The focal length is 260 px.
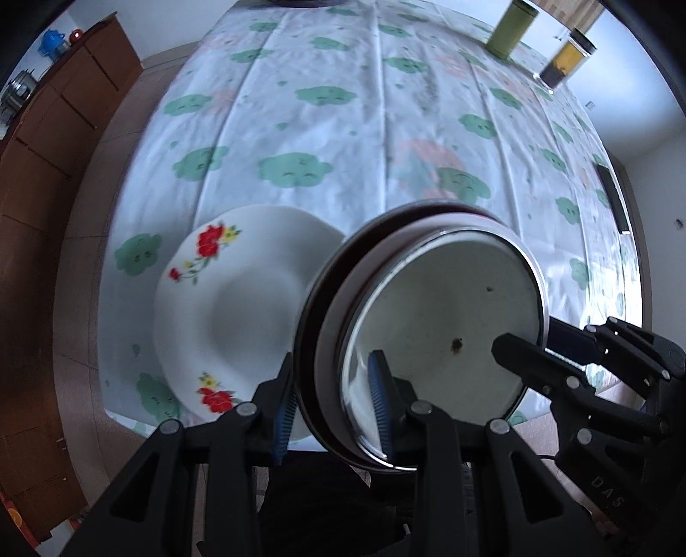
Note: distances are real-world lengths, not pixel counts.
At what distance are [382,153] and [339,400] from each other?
0.249 metres

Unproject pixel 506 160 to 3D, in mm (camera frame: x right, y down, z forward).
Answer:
(229, -178, 262)

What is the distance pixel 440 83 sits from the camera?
0.890 feet

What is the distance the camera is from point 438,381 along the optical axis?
136 mm

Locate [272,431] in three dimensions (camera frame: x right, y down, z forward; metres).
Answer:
(-0.019, 0.043, 0.072)

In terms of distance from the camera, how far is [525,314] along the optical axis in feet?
0.353

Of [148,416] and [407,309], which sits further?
[148,416]

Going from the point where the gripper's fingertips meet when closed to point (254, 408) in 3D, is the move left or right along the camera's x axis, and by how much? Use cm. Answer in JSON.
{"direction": "left", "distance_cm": 2.6}

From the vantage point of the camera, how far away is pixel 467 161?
10.03 inches

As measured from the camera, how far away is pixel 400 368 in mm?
137

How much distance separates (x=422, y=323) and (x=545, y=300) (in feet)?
0.227

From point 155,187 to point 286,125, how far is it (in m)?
0.163

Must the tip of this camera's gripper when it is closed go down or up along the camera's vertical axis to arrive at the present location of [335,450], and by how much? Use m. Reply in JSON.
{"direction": "down", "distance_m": 0.031}

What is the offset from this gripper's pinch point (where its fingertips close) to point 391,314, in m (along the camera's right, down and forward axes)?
(0.029, -0.024, 0.003)

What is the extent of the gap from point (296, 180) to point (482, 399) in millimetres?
237

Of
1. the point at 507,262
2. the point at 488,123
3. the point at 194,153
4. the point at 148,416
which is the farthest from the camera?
the point at 488,123

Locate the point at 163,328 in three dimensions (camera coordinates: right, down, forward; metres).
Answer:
(-0.133, 0.027, 0.170)

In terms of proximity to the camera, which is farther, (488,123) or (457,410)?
(488,123)

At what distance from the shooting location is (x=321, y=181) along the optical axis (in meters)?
0.238

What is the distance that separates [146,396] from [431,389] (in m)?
0.262

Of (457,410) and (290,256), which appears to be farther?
(290,256)

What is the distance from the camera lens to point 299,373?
0.088 meters

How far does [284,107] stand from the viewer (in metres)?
0.246

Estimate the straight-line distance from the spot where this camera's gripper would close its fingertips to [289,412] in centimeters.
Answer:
4.8

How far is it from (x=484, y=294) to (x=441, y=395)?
0.061 metres

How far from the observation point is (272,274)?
215 millimetres

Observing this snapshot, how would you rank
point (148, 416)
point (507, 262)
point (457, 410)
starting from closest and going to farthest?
point (507, 262) < point (457, 410) < point (148, 416)
